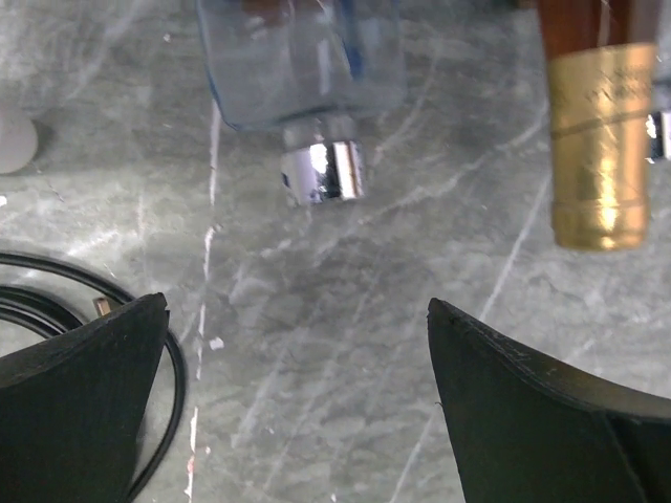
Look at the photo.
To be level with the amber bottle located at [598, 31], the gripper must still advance 2.0 in.
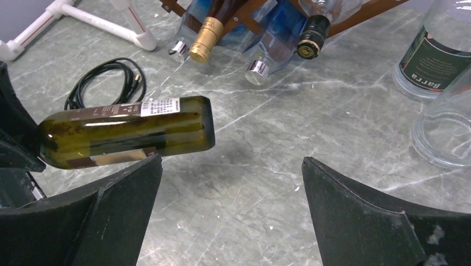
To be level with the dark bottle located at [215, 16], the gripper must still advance 10.8 in.
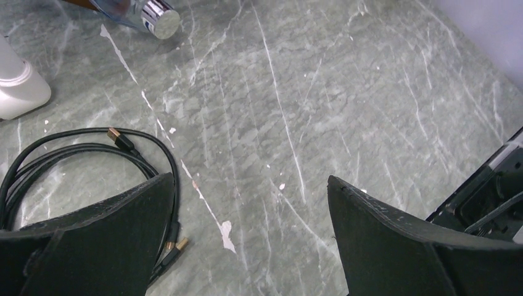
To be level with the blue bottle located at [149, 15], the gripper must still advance 7.5 in.
